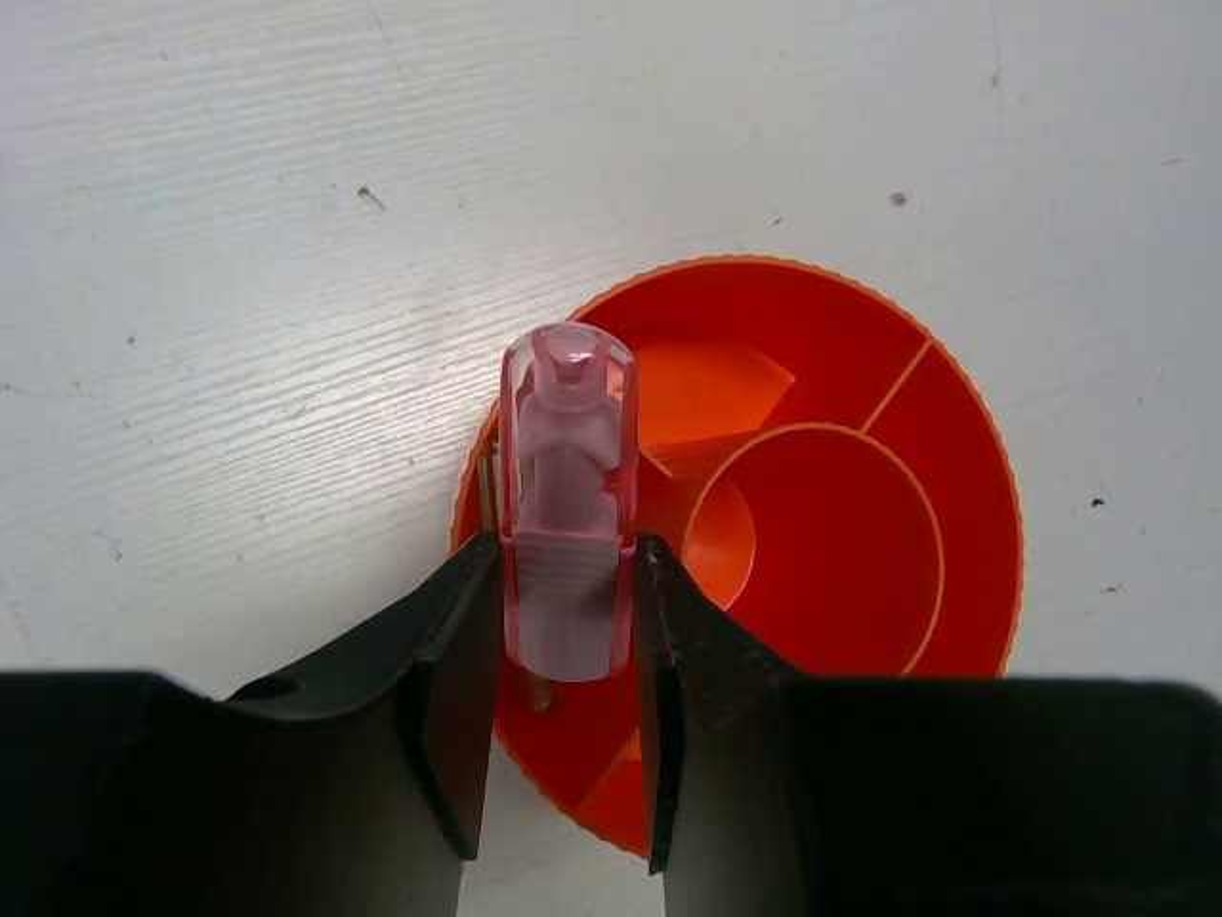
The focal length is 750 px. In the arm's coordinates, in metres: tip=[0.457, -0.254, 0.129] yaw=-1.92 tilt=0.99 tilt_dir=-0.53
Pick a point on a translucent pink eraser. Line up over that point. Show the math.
Translucent pink eraser: at (566, 373)
Going straight down, the gripper lands at: (569, 550)
Gap right in the picture ≈ -0.003 m
Gap up in the picture ≈ 0.033 m
Picture right, in the arm's axes = (cos(yaw), sin(yaw)) = (cos(-1.92), sin(-1.92)) = (-0.342, -0.940)
Picture up, in the arm's axes = (-sin(yaw), cos(yaw)) = (0.940, -0.342)
Move = gap right × picture right + gap up × picture up = -0.003 × (-0.342, -0.940) + 0.033 × (0.940, -0.342) = (0.032, -0.008) m
Target = tip + move = (0.457, -0.254) + (0.032, -0.008) = (0.489, -0.262) m
Length of the move = √(0.032² + (-0.008)²) = 0.033 m
Already lined up (within 0.02 m)? 0.033 ≥ 0.02, so no
